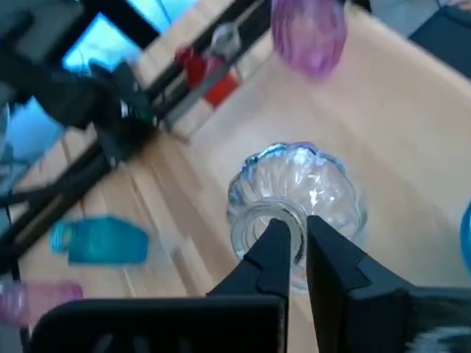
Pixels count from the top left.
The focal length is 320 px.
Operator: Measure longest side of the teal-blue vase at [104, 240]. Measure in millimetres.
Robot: close to 131 millimetres
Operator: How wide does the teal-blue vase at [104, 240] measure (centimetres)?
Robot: About 6.3 centimetres, judging by the image.
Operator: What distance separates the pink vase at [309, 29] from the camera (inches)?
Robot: Estimated at 9.3 inches.
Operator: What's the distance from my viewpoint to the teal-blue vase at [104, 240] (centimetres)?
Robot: Maybe 42.1 centimetres.
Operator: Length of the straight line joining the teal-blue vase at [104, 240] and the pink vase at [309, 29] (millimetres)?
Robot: Somewhere around 365 millimetres.
